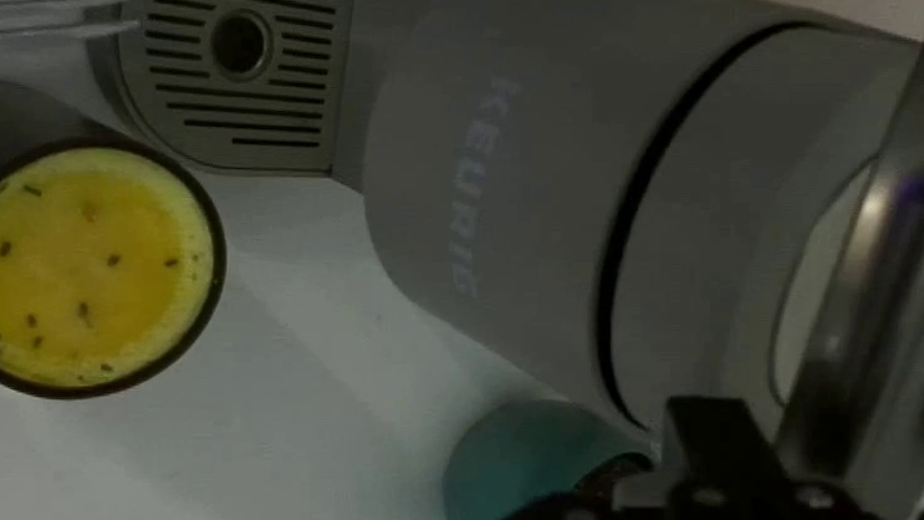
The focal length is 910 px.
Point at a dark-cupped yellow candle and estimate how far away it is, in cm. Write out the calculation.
Position in the image: (83, 244)
Edges: (44, 158), (119, 381)
Apparent size = √((119 - 44)² + (381 - 158)²) = 235 px
Real size ≈ 8.2 cm
Distance = focal length · real size / apparent size = 910 · 8.2 / 235 = 31.8 cm
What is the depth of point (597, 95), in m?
0.20
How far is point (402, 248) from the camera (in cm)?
25.6
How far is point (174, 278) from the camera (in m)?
0.33
